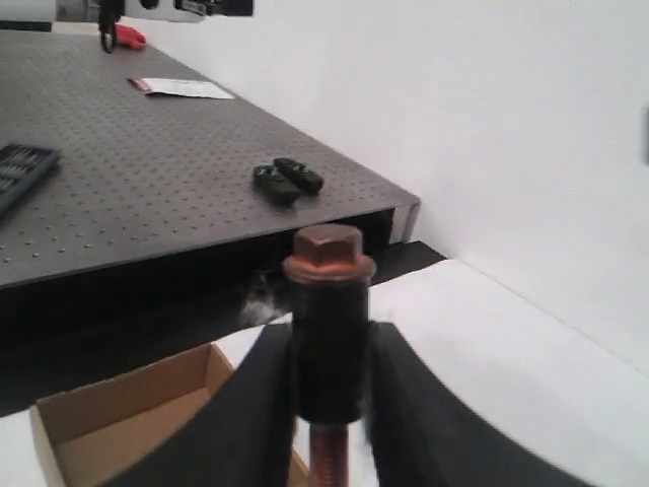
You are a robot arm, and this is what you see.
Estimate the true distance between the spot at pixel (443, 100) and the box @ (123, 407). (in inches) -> 21.2 in
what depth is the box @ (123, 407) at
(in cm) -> 41.9 cm
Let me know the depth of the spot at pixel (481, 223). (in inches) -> 27.7 in
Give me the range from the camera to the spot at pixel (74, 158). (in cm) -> 70.6 cm
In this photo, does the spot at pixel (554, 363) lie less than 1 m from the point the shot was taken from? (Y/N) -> Y
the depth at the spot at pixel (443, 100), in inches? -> 27.4 in
